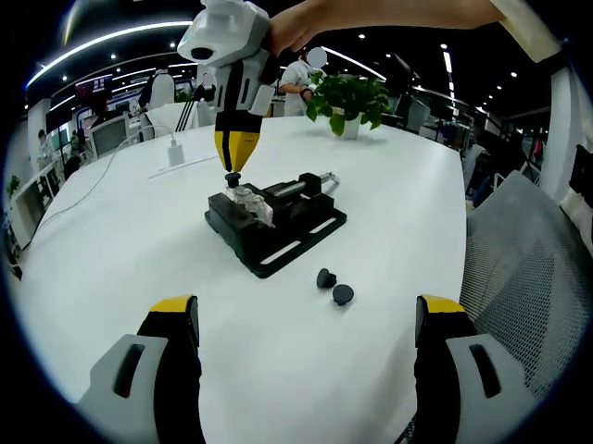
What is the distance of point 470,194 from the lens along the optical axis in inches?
77.24

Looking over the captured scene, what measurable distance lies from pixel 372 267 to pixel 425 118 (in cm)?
508.3

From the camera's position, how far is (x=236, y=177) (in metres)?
0.204

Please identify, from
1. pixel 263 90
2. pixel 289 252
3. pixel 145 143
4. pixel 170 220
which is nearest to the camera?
pixel 263 90

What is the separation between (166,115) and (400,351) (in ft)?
4.173

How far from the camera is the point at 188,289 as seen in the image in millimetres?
151

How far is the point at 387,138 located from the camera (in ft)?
3.119

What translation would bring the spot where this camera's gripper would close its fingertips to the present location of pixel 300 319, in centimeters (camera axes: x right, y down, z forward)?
(-0.5, 2.4, 2.7)

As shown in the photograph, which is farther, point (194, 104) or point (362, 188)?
point (194, 104)

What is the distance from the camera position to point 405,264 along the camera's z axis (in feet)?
0.658

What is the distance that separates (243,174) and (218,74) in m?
0.223

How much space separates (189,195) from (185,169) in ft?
0.462

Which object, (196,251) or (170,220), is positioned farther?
(170,220)

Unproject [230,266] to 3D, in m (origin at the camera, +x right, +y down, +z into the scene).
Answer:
(-0.072, 0.050, 0.182)

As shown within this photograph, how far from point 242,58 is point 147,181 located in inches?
13.80

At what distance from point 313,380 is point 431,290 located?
0.494 feet

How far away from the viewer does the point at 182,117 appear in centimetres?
87.2

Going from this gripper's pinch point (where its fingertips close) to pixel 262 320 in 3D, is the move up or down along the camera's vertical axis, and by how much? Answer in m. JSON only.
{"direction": "down", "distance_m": 0.024}

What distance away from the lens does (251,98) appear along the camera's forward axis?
0.150 m

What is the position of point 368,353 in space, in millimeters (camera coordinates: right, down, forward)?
(50, 105, 118)

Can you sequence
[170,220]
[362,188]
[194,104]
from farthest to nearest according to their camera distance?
1. [194,104]
2. [362,188]
3. [170,220]

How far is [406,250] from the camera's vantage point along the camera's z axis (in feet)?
0.727

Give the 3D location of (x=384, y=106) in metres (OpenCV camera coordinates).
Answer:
(0.328, -0.441, 0.651)

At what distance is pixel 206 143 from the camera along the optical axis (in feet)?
1.891

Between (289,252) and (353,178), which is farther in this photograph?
(353,178)

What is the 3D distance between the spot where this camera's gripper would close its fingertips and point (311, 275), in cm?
6.8

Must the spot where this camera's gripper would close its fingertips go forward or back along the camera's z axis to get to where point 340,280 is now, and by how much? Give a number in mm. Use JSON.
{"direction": "forward", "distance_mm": 64}
